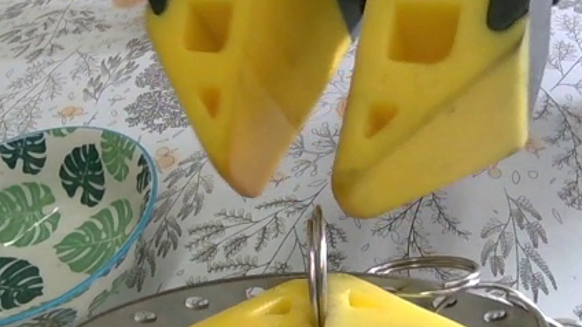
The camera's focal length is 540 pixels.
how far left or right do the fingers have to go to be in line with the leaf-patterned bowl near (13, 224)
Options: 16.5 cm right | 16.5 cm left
16.5 cm left
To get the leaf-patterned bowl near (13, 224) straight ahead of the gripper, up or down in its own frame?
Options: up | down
down
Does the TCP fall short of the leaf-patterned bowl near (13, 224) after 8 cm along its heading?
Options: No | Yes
Yes
